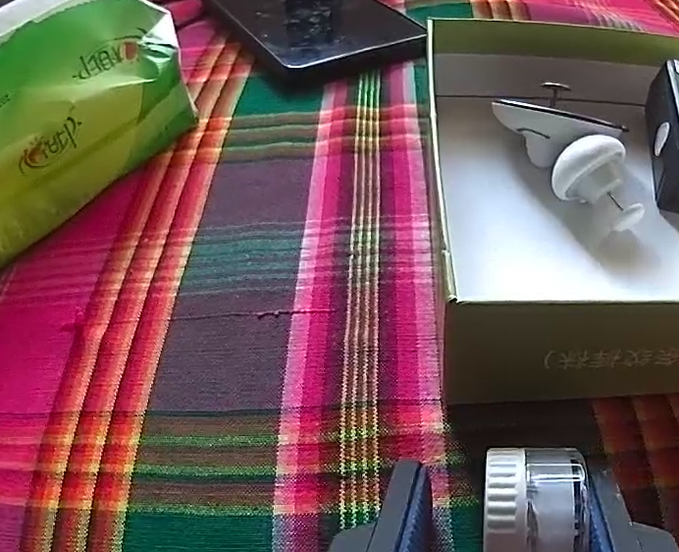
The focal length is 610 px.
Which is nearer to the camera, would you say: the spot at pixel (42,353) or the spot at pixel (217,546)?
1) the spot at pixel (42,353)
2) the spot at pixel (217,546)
2) the spot at pixel (217,546)
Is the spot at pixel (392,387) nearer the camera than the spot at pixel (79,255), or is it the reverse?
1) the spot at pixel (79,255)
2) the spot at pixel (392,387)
2) the spot at pixel (392,387)
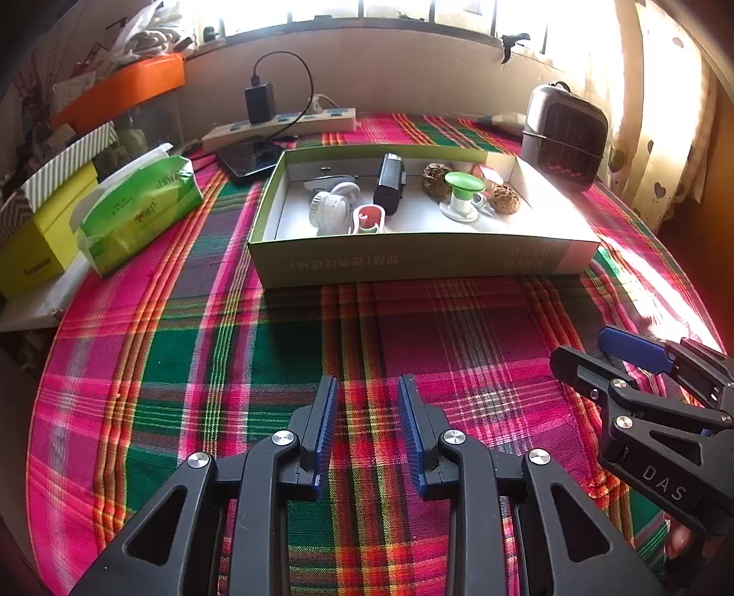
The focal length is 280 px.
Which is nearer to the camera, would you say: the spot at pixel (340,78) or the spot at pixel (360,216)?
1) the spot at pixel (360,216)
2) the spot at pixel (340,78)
1) the spot at pixel (360,216)
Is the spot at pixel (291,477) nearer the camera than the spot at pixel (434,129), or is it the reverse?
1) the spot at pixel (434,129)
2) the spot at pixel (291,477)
2) the spot at pixel (291,477)
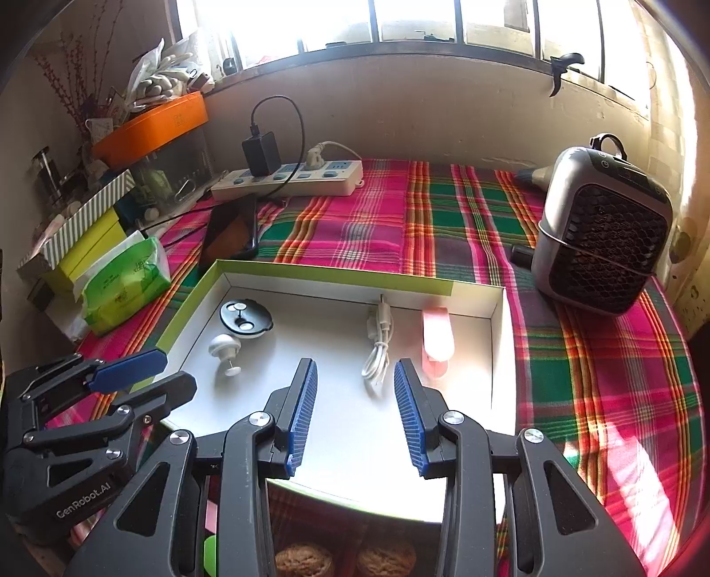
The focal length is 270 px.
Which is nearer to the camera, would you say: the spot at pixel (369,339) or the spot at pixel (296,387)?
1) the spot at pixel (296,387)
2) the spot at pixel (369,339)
1) the spot at pixel (296,387)
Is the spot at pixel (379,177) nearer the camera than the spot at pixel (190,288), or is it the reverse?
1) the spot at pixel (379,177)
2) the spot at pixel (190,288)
2) the spot at pixel (190,288)
